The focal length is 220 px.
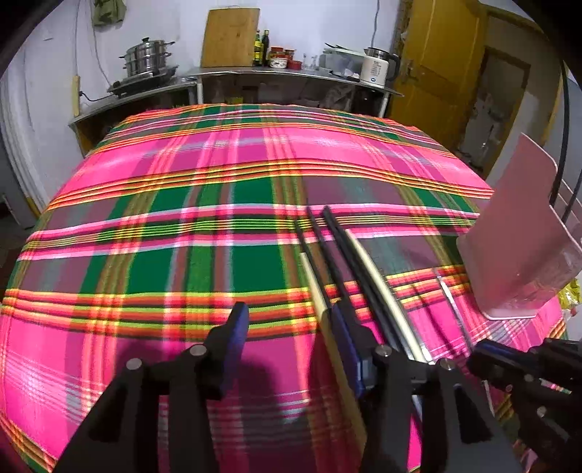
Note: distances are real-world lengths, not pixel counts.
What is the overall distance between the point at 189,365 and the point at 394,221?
192mm

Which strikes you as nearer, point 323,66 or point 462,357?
point 462,357

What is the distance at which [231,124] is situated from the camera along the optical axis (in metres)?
0.303

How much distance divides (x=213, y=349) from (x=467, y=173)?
496 millimetres

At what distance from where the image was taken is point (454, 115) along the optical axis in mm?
1174

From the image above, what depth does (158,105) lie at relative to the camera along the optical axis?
80.9 cm

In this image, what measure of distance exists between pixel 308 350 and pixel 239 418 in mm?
54

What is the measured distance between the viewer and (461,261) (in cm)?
17.1

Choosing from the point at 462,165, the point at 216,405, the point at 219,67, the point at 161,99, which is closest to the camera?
the point at 216,405

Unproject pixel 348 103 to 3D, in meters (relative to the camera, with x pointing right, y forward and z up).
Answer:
(0.415, 1.252, 0.998)

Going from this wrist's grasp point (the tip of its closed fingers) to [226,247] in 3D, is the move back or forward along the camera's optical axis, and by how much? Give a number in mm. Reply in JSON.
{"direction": "forward", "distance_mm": 22}

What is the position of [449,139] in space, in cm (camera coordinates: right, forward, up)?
(138.3, 136.4, 94.9)

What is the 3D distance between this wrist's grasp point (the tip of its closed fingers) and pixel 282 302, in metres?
0.005

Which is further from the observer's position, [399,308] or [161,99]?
[161,99]

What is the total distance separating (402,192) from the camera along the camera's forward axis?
0.220 meters

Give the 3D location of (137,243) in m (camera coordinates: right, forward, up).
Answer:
(-0.116, 0.145, 0.005)

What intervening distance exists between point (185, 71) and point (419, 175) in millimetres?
1392

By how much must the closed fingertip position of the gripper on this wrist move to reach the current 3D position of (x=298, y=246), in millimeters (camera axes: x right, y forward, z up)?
(8, 29, 37)

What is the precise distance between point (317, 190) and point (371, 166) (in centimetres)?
9.9

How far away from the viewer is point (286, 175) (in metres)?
0.207

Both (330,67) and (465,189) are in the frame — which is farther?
(330,67)

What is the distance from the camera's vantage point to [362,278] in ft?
0.479

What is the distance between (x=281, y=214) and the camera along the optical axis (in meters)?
0.178

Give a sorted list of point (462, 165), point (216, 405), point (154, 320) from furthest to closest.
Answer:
point (462, 165)
point (154, 320)
point (216, 405)

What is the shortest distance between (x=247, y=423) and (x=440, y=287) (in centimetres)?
16.4

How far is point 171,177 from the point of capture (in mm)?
199

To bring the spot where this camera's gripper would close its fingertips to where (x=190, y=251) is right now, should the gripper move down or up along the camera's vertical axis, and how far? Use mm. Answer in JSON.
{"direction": "up", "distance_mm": 34}
